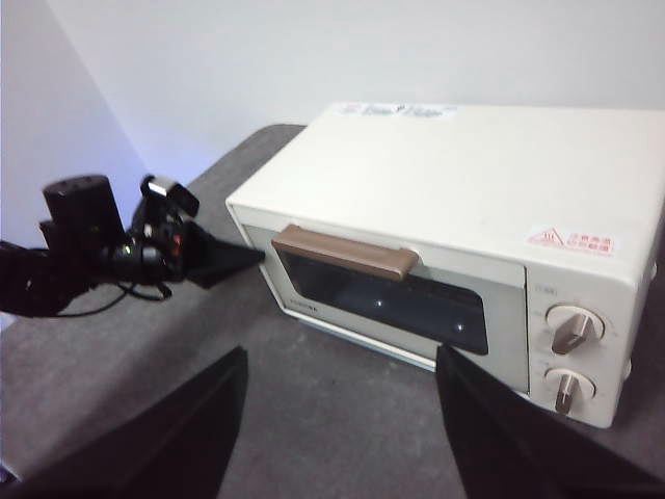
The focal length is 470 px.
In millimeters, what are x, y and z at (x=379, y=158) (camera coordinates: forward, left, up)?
(454, -38, 87)

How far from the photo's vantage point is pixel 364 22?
2.564 ft

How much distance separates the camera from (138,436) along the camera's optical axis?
79 millimetres

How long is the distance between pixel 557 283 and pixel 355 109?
0.33 meters

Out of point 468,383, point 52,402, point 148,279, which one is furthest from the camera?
point 52,402

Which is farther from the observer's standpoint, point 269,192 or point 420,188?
point 269,192

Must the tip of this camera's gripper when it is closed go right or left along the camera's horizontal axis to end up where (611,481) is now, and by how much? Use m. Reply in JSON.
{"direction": "right", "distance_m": 0.037}

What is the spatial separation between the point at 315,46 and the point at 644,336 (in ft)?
2.28

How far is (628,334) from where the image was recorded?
0.30 meters

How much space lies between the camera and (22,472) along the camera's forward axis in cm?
52.9

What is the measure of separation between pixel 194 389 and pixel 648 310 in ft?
1.73

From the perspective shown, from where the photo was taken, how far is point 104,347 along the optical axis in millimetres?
654

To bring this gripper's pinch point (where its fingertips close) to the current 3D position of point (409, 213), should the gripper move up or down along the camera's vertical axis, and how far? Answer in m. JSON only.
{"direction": "up", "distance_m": 0.057}

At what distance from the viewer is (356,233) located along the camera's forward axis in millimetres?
388

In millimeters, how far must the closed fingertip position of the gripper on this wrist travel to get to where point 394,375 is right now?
400

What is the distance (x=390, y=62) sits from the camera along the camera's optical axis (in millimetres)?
809

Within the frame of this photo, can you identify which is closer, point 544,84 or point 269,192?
point 269,192

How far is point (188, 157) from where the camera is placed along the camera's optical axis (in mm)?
1267

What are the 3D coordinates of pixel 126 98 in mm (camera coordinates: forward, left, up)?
(1211, 552, 385)

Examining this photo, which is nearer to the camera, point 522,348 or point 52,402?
point 522,348

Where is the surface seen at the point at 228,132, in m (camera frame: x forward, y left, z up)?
(1.131, 0.272, 0.279)

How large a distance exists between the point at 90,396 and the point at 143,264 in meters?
0.23

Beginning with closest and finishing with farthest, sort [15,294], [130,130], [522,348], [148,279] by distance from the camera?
[522,348] < [15,294] < [148,279] < [130,130]

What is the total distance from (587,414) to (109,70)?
1.23 meters

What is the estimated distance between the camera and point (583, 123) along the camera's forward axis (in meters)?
0.41

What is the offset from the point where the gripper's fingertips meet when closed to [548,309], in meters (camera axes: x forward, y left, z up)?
(0.205, -0.144, -0.013)

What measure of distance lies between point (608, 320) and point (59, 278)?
18.46 inches
